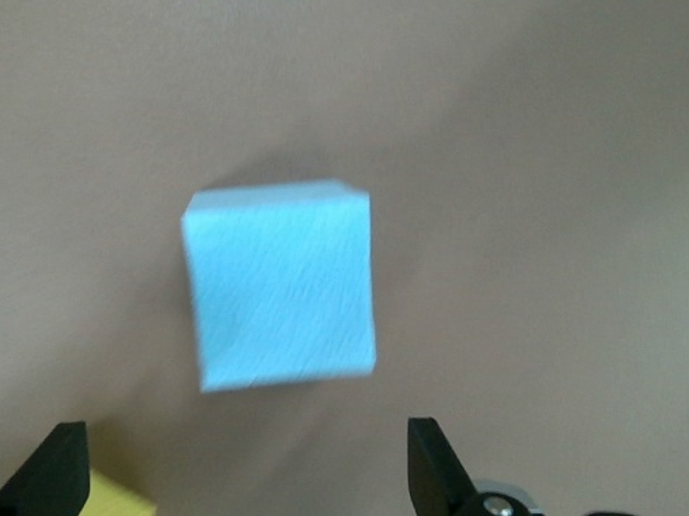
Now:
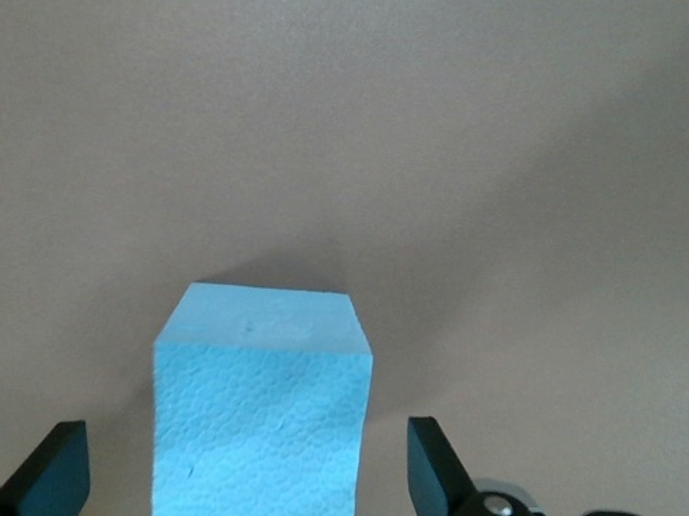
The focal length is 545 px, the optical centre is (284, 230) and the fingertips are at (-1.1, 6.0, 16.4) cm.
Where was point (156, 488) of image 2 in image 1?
[203, 346]
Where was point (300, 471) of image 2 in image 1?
[324, 309]
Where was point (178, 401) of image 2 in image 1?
[211, 265]
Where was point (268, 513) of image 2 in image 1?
[302, 350]
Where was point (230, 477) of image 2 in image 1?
[265, 325]
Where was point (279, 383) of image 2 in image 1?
[294, 235]
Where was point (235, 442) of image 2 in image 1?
[264, 293]
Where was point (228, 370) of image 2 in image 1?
[249, 230]
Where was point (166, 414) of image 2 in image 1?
[202, 277]
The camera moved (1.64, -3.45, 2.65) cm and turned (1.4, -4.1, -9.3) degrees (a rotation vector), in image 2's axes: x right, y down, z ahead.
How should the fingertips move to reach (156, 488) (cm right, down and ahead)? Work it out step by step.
In image 1: (203, 346)
Lens distortion: small
Corrected for the turn = (203, 346) rotated by (-1.4, 4.1, 9.3) degrees = (223, 347)
Shift in y = 347 - 488 = -141 px
Pixels from centre = 347 - 230 = 117 px
Depth = (focal length * move down - pixels from centre * move ahead) / shift = (545 * (-3.45) - 117 * 2.65) / (-141) = (-1880.25 - 310.05) / (-141) = -2190.3 / (-141) = 15.5 cm
Right of the camera = (x - centre x) * depth / focal length = (156 - 284) * 15.5 / 545 = -3.6 cm
Down from the camera = (y - centre y) * depth / focal length = (488 - 230) * 15.5 / 545 = 7.3 cm
Offset = (right, down, depth) - fingertips = (-3.6, 7.3, 15.5) - (-1.1, 6.0, 16.4) = (-2.5, 1.3, -0.9) cm
Between the fingers? maybe
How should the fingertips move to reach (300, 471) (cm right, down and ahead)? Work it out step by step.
In image 1: (324, 309)
Lens distortion: small
Corrected for the turn = (324, 309) rotated by (-1.4, 4.1, 9.3) degrees = (349, 332)
Shift in y = 332 - 471 = -139 px
Pixels from centre = 332 - 230 = 102 px
Depth = (focal length * move down - pixels from centre * move ahead) / shift = (545 * (-3.45) - 102 * 2.65) / (-139) = (-1880.25 - 270.3) / (-139) = -2150.55 / (-139) = 15.5 cm
Right of the camera = (x - centre x) * depth / focal length = (300 - 284) * 15.5 / 545 = 0.5 cm
Down from the camera = (y - centre y) * depth / focal length = (471 - 230) * 15.5 / 545 = 6.9 cm
Offset = (right, down, depth) - fingertips = (0.5, 6.9, 15.5) - (-1.1, 6.0, 16.4) = (1.6, 0.9, -0.9) cm
Between the fingers? yes
